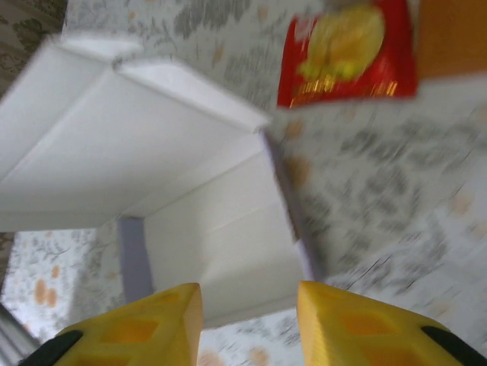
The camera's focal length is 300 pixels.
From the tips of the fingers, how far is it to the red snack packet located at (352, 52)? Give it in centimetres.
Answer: Estimated at 20.4 cm.
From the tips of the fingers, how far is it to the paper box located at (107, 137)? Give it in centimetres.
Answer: Estimated at 14.8 cm.
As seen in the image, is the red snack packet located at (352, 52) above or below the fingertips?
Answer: The red snack packet located at (352, 52) appears above the fingertips in the image.
